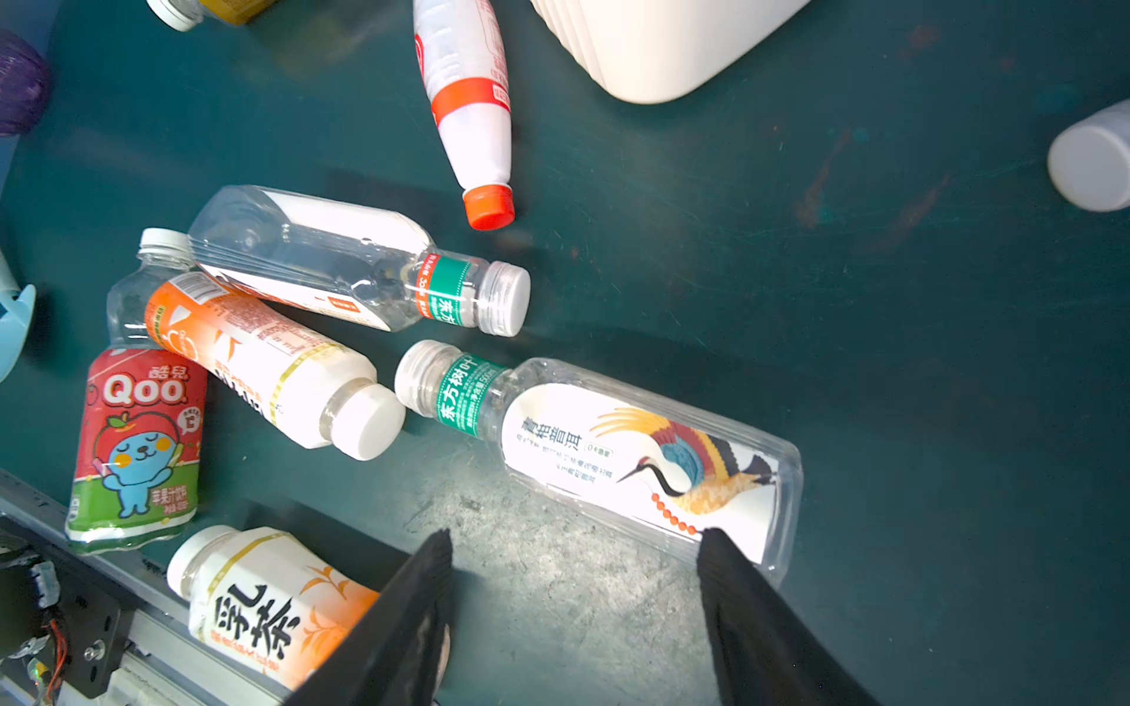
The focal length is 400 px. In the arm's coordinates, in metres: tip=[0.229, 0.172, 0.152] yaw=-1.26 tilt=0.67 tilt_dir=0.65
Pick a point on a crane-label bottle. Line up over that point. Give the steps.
Crane-label bottle: at (617, 440)
Spot straight below the gripper: (610, 485)
Gap right in the image: about 0.002 m
Gap up in the image: about 0.017 m
Image right, in the arm's axes = (cos(yaw), sin(yaw)) = (cos(-1.26), sin(-1.26)) = (0.306, -0.952)
Image up, in the arm's axes = (-sin(yaw), cos(yaw)) = (0.952, 0.306)
Move = gap right * image right + gap up * image up = 0.002 * (0.306, -0.952) + 0.017 * (0.952, 0.306) = (0.017, 0.003) m
Goal = tip + move = (0.229, 0.172) + (0.017, 0.003) = (0.246, 0.175) m
Length of the move = sqrt(0.017^2 + 0.003^2) = 0.017 m
Lined up before moving (within 0.02 m)? 0.017 < 0.02, so yes
